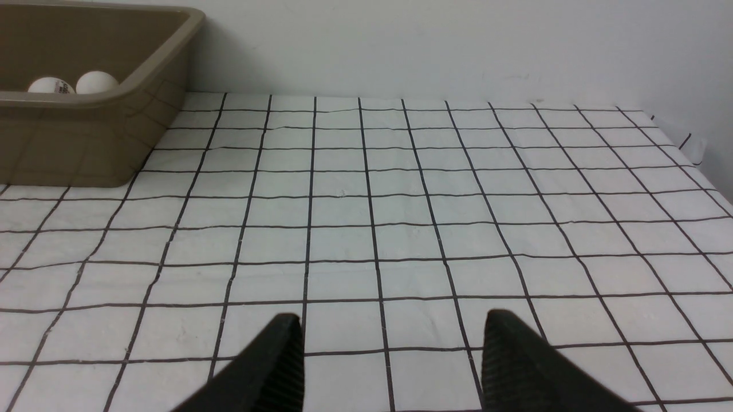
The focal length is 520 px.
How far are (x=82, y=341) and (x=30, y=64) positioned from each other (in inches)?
14.91

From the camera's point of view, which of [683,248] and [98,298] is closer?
[98,298]

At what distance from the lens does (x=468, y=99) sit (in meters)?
0.579

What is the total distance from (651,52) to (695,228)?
233 millimetres

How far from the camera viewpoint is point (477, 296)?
33.7 centimetres

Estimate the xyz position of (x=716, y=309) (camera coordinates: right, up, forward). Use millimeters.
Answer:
(219, -61, 338)

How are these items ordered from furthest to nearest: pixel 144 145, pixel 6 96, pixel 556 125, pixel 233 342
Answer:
pixel 556 125
pixel 144 145
pixel 6 96
pixel 233 342

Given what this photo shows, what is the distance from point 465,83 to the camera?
56.7 centimetres

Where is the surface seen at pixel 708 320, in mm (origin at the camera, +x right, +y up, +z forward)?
(210, -67, 331)

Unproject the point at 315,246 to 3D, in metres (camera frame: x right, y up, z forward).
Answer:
(-0.044, -0.022, 0.368)

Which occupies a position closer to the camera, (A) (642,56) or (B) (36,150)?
(B) (36,150)

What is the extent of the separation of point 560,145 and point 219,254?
0.339 m

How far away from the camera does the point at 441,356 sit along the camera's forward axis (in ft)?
0.975

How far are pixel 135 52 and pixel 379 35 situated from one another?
246 mm

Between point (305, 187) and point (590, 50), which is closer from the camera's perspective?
point (305, 187)

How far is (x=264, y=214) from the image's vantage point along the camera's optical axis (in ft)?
1.298

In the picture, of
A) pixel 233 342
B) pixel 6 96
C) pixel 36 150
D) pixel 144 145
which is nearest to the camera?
pixel 233 342

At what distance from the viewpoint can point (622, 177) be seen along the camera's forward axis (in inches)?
18.27

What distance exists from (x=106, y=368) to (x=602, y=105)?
543 mm

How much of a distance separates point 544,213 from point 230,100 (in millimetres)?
341

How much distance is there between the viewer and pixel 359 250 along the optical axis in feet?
1.205

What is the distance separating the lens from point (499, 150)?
1.625 ft

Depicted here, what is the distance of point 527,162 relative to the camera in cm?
47.7
